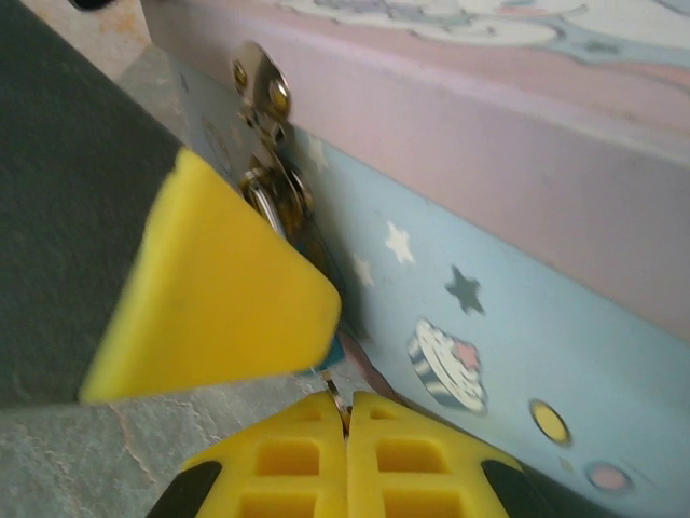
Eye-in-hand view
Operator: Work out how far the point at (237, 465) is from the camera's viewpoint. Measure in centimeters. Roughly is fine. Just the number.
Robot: 6
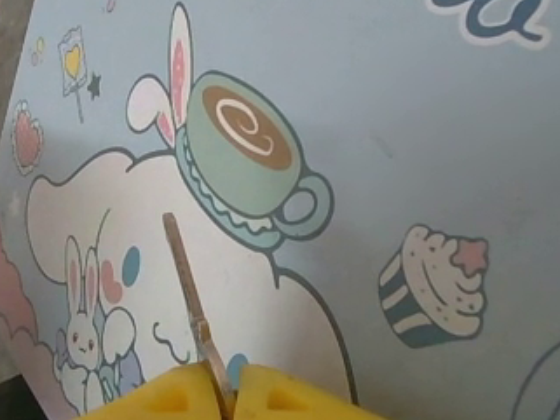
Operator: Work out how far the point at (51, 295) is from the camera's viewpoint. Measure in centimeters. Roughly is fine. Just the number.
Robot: 15
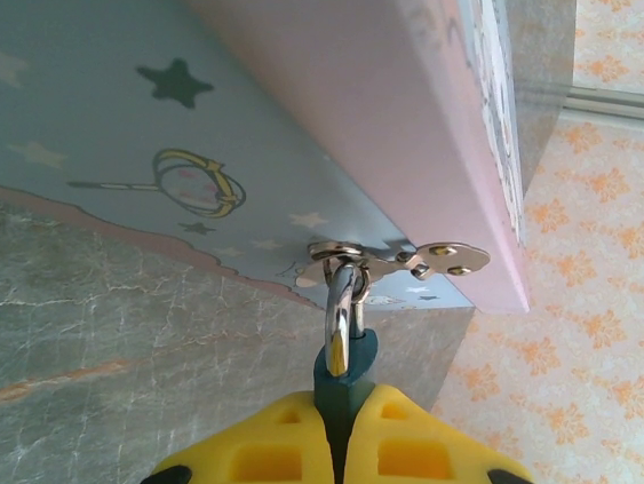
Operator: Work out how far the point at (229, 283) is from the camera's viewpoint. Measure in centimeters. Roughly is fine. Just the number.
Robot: 21
